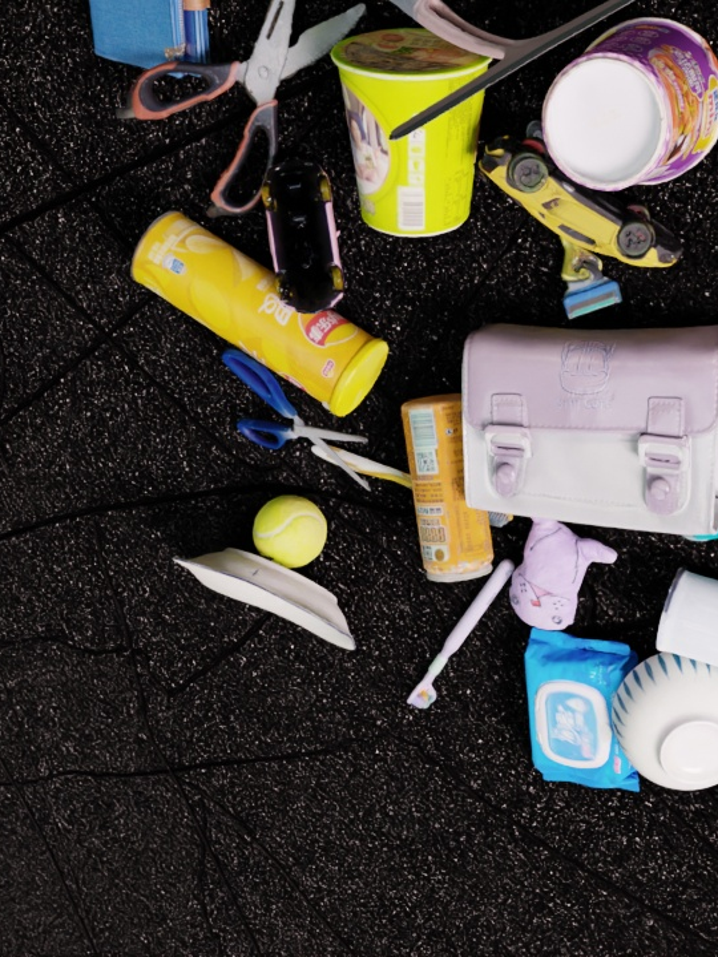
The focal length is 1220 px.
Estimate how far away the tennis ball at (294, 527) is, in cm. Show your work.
Opposite edges: (252, 532), (327, 532)
Actual size parallel to the image plane ~ 6.7 cm
Size in the image = 327 - 252 = 75 px
Depth = focal length * actual size / size in the image = 1220 * 6.7 / 75 = 109.0 cm
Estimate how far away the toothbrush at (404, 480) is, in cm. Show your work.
Opposite edges: (312, 446), (507, 522)
Actual size parallel to the image plane ~ 17.9 cm
Size in the image = sqrt((507 - 312)**2 + (522 - 446)**2) = 209 px
Depth = focal length * actual size / size in the image = 1220 * 17.9 / 209 = 104.5 cm
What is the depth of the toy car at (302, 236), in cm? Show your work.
Opposite edges: (289, 158), (315, 313)
Actual size parallel to the image plane ~ 12.3 cm
Size in the image = sqrt((315 - 289)**2 + (313 - 158)**2) = 157 px
Depth = focal length * actual size / size in the image = 1220 * 12.3 / 157 = 95.6 cm
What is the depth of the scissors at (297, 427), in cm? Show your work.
Opposite edges: (223, 352), (368, 488)
Actual size parallel to the image plane ~ 16.8 cm
Size in the image = sqrt((368 - 223)**2 + (488 - 352)**2) = 199 px
Depth = focal length * actual size / size in the image = 1220 * 16.8 / 199 = 103.0 cm
